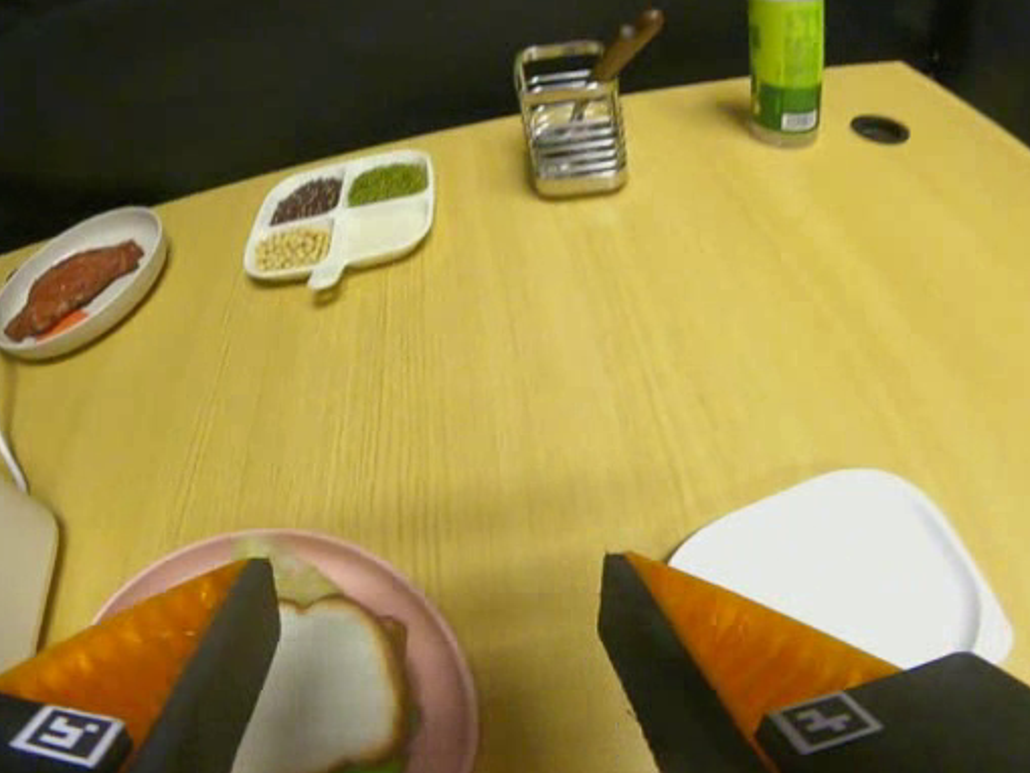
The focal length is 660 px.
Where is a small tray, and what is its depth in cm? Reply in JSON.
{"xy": [367, 231], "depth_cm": 50.8}
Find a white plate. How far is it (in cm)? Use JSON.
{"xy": [132, 221], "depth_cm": 62.6}
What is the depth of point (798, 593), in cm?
23.2
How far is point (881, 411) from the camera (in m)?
0.292
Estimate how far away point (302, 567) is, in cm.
28.1
